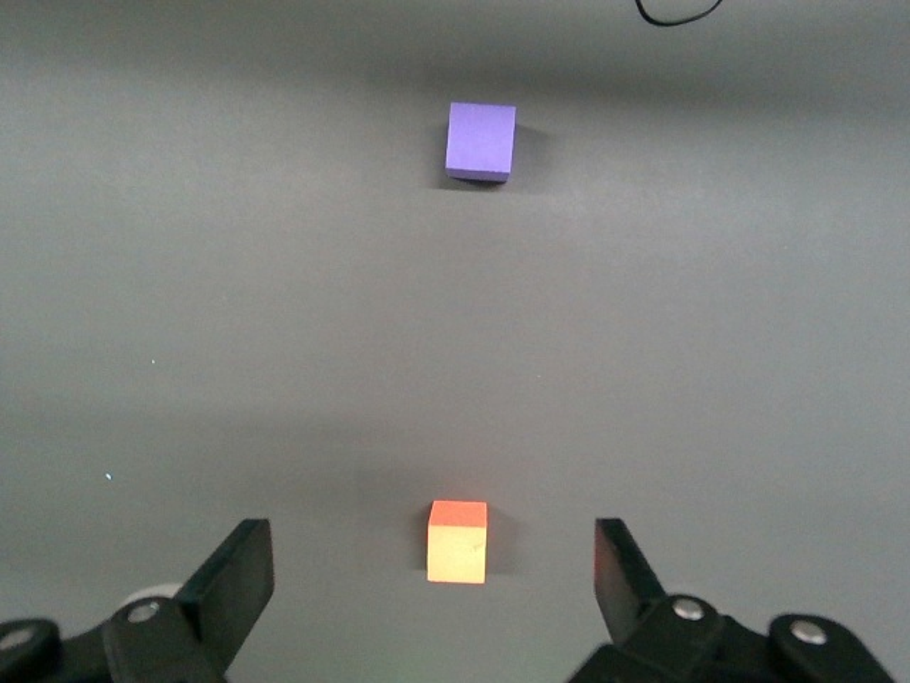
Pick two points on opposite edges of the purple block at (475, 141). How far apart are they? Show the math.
Real span ≈ 6.3 cm
Edges: (446, 139), (514, 145)
Span in pixels = √((514 - 446)² + (145 - 139)²) = 68 px
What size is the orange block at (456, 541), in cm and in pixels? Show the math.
Real span ≈ 8.3 cm
Edges: (455, 582), (458, 501)
Span in pixels = √((458 - 455)² + (582 - 501)²) = 81 px
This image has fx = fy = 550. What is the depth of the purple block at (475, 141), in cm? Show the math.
Distance = focal length × real span / span in pixels = 550 × 6.3 / 68 = 51.0 cm
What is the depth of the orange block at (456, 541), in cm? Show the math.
Distance = focal length × real span / span in pixels = 550 × 8.3 / 81 = 56.4 cm
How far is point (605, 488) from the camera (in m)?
0.612
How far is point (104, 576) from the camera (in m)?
0.656
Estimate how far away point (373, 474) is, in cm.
62.2
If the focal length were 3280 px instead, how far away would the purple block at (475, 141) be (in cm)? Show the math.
Distance = focal length × real span / span in pixels = 3280 × 6.3 / 68 = 303.9 cm
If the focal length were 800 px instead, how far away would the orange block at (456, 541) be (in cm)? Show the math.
Distance = focal length × real span / span in pixels = 800 × 8.3 / 81 = 82.0 cm
